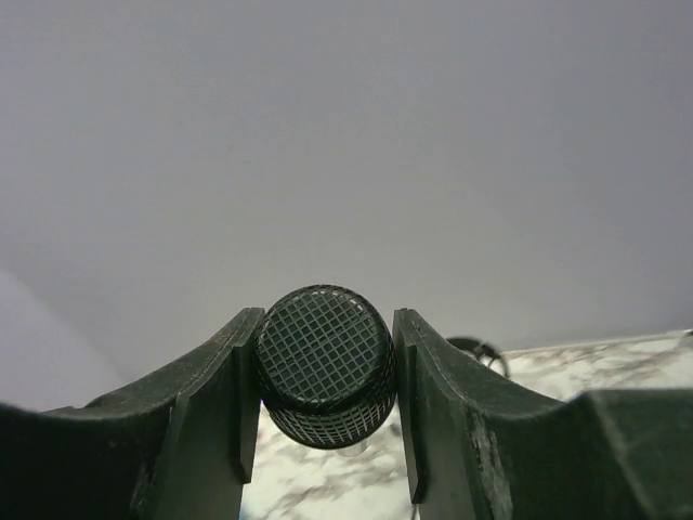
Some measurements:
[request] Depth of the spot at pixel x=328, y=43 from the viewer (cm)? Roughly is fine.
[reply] 49
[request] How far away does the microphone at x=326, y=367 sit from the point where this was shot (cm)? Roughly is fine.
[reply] 12
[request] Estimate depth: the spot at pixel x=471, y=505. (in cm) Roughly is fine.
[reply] 7
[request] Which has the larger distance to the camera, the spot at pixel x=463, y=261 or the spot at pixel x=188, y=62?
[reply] spot at pixel x=463, y=261
